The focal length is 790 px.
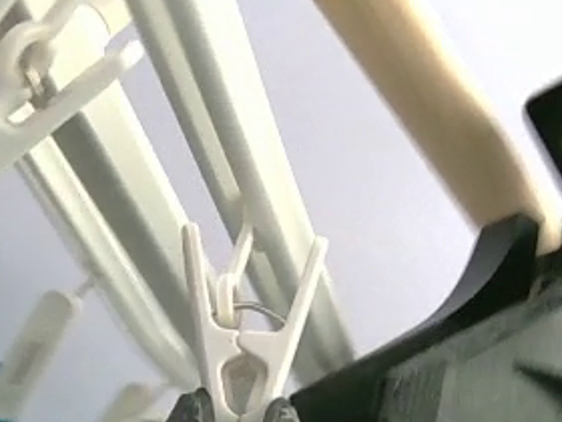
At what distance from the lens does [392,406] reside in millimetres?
161

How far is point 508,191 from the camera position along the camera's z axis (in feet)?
0.948

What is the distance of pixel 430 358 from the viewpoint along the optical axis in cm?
16.7

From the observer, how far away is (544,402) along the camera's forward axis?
0.174 metres

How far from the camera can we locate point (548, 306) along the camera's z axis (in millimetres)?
187

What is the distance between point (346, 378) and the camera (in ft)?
0.623

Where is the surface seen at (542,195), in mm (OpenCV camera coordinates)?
(94, -5, 288)

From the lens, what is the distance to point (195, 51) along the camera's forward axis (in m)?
0.152

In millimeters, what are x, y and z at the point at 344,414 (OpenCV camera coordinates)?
(15, 49, 183)

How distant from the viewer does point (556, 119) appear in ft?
0.926

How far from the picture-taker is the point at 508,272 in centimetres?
25.1
